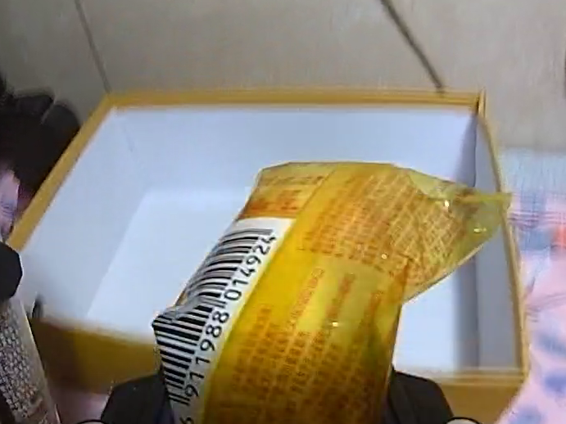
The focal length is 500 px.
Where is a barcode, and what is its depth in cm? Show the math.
Pixel: (227, 272)
Opposite edges: (164, 383), (242, 227)
Span in the image = sqrt((242 - 164)**2 + (383 - 227)**2) = 174 px
Real span ~ 3.6 cm
Depth = focal length * real span / span in the image = 500 * 3.6 / 174 = 10.3 cm
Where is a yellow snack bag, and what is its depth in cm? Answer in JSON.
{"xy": [277, 342], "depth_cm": 8.9}
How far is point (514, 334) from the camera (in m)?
0.23
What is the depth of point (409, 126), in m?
0.39
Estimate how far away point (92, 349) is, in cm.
27.2
